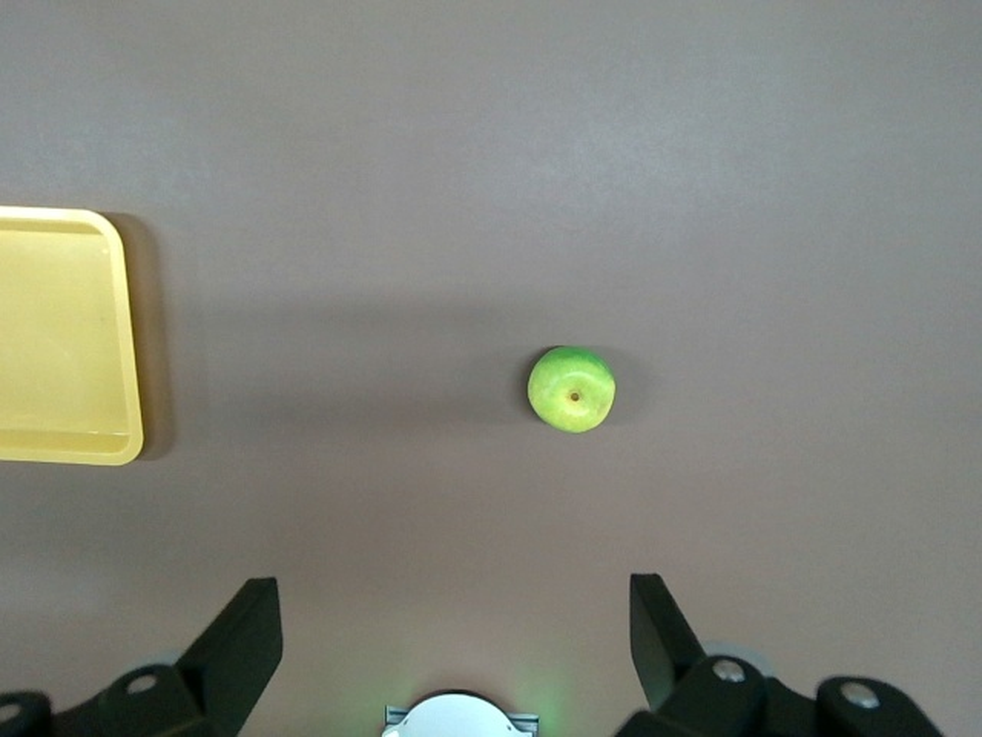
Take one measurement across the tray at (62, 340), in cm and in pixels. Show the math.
Actual size ~ 26.4 cm
Edge pixels: (72, 211), (72, 462)
Size in the image = 462 - 211 = 251 px
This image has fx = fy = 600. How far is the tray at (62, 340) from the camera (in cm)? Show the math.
Depth = focal length * actual size / size in the image = 600 * 26.4 / 251 = 63.1 cm
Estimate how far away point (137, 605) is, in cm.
70.9
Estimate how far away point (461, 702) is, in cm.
69.3
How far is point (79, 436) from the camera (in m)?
0.645
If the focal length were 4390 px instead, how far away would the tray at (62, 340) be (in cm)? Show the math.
Depth = focal length * actual size / size in the image = 4390 * 26.4 / 251 = 461.7 cm
